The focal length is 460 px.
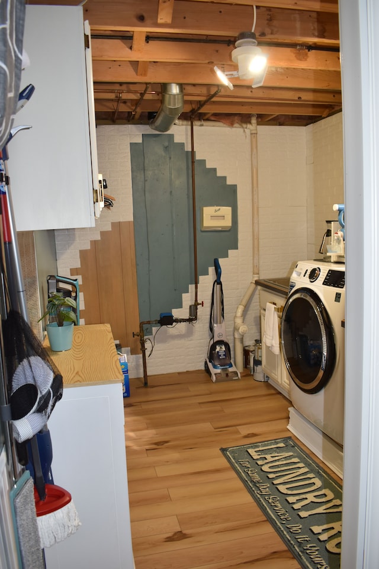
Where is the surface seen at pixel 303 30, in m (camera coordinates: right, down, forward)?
(0.60, -1.34, 2.42)

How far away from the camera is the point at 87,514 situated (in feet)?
5.96

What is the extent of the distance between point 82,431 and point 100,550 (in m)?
0.50

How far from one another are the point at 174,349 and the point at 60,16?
10.7 feet

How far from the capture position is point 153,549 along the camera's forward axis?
2109mm

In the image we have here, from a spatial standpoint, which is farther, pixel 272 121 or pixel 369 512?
pixel 272 121

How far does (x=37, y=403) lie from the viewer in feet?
3.72

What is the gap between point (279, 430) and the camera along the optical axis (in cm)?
320

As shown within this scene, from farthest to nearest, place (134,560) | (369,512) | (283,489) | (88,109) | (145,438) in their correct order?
(145,438)
(283,489)
(134,560)
(88,109)
(369,512)

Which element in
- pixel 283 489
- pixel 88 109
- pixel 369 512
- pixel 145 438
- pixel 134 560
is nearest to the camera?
pixel 369 512

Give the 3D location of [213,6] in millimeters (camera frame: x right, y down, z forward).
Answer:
(122, -1416, 2322)

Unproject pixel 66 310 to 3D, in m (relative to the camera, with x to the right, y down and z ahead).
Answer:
(-0.57, 0.12, 2.11)

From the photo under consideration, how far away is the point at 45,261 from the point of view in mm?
2975

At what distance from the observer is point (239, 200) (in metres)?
4.38

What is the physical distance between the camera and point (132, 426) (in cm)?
336

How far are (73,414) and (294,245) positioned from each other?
3.33m

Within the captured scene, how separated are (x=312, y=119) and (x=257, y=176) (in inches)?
30.5

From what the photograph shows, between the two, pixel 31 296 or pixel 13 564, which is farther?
pixel 31 296

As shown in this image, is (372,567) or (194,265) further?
(194,265)

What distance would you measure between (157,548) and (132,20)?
251 cm

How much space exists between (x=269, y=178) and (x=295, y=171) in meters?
0.29

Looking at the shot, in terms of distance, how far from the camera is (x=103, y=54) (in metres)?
2.53

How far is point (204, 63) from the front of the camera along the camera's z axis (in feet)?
9.41
